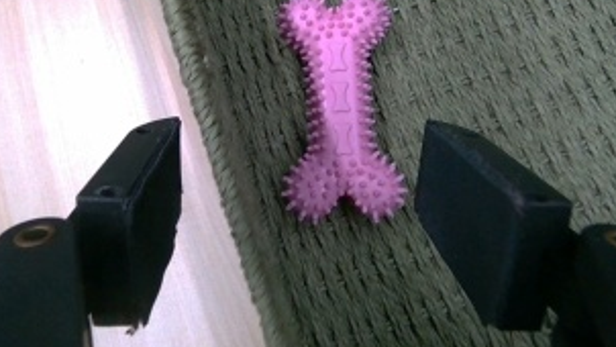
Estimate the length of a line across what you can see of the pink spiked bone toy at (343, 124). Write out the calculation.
True span: about 9.7 cm
Edges: (341, 1), (345, 195)
Apparent span = sqrt((345 - 341)^2 + (195 - 1)^2) = 194 px
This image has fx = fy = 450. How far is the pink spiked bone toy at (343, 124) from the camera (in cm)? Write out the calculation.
Depth = focal length * true span / apparent span = 450 * 9.7 / 194 = 22.5 cm
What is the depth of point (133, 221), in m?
0.070
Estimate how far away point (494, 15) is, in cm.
24.6
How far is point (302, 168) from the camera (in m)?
0.216
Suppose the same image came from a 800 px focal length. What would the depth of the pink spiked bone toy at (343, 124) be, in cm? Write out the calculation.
Depth = focal length * true span / apparent span = 800 * 9.7 / 194 = 40.0 cm
